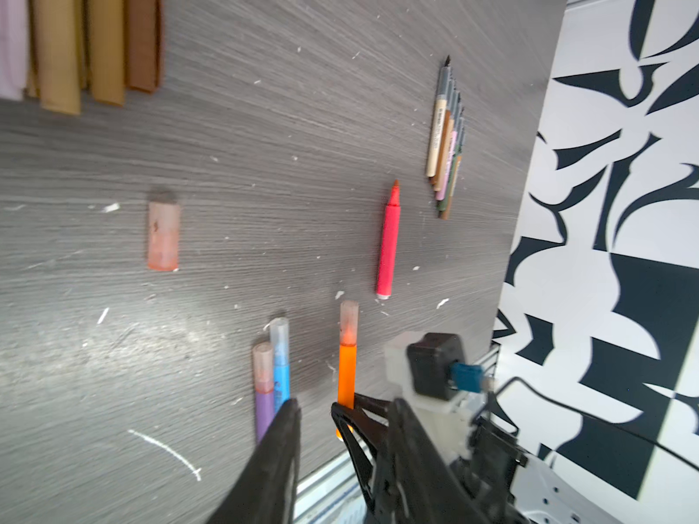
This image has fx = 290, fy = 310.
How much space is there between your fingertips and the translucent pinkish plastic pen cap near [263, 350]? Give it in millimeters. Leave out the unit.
153
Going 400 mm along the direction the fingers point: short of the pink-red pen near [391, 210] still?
no
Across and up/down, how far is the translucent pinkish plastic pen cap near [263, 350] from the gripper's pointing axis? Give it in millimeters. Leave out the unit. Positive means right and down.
-60, 83
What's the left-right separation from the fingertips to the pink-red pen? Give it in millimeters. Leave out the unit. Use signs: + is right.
55
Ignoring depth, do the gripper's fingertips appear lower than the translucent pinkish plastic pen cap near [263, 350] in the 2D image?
yes
